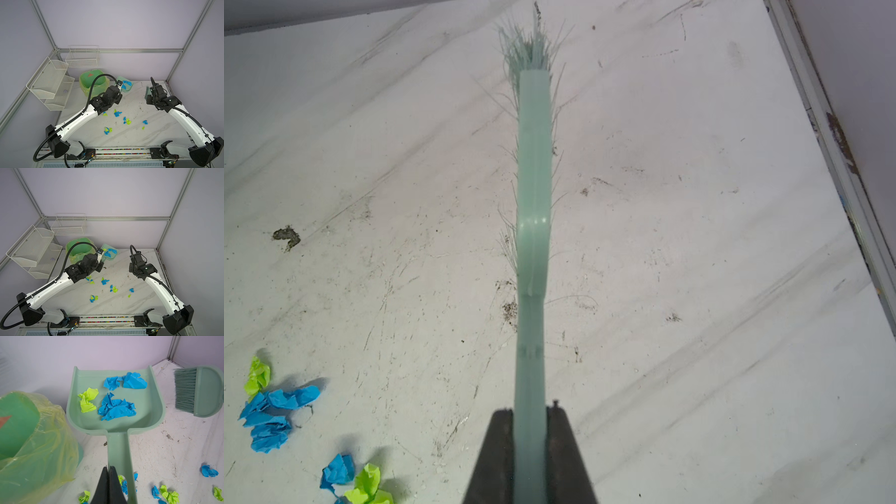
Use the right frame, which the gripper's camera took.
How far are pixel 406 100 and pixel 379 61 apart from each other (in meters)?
0.067

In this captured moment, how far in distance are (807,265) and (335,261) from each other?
476 millimetres

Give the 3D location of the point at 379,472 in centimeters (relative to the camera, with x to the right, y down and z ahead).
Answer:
(-15.8, 17.8, 28.9)

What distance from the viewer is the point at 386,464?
298mm

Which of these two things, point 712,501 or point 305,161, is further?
point 305,161

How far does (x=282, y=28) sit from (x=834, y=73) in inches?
27.67

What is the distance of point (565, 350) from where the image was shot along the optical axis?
329 mm

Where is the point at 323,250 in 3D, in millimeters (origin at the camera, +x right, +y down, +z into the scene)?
(-253, -2, 336)

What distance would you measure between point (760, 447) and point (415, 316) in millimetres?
330

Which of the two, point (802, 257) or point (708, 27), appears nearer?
point (802, 257)

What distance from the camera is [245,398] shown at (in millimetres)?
302

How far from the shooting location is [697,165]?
1.237ft

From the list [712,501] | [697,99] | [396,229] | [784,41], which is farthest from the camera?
[784,41]

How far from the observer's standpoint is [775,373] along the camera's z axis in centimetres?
33.5

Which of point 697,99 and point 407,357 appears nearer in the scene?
point 407,357

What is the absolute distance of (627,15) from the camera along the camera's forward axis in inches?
16.37

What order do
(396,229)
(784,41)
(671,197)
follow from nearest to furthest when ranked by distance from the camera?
1. (396,229)
2. (671,197)
3. (784,41)

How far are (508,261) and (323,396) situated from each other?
0.212 metres

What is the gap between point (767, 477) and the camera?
31.6 centimetres

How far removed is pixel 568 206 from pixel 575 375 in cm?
15.7

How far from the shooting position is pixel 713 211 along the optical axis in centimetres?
36.6

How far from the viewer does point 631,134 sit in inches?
15.00

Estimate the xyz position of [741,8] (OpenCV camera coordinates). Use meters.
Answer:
(0.219, -0.281, 0.425)
